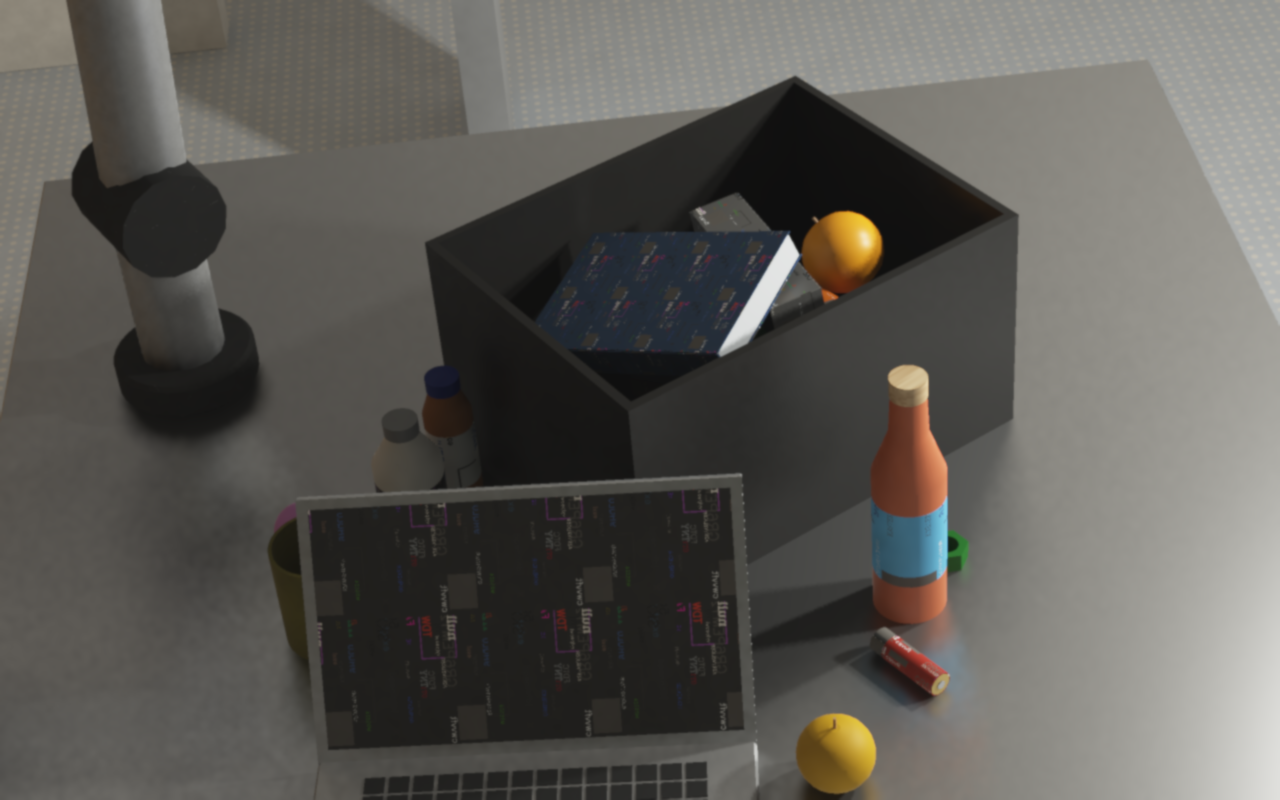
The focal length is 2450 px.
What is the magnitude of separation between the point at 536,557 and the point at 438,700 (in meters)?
0.137

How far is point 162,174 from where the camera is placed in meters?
2.137

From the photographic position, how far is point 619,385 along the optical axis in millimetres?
2255

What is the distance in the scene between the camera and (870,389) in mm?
2040

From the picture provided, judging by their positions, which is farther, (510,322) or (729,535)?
(510,322)

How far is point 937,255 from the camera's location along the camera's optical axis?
79.00 inches

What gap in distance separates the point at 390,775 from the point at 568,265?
51.9cm

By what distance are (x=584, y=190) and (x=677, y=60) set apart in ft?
6.870

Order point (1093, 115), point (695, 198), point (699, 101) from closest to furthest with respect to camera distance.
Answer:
point (695, 198)
point (1093, 115)
point (699, 101)

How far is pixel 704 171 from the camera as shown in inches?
87.44

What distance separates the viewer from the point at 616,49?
424.1 cm

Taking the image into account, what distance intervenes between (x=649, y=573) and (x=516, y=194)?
0.753 meters

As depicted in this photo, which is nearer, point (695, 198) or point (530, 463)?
point (530, 463)

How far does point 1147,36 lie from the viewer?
13.599 feet

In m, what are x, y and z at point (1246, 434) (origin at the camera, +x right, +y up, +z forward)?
(0.530, -0.030, 2.140)

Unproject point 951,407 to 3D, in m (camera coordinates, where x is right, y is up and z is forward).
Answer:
(0.269, -0.006, 2.118)

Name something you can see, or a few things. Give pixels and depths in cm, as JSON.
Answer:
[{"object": "battery", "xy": [909, 661], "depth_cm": 192.7}]

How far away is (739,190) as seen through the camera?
2.260m
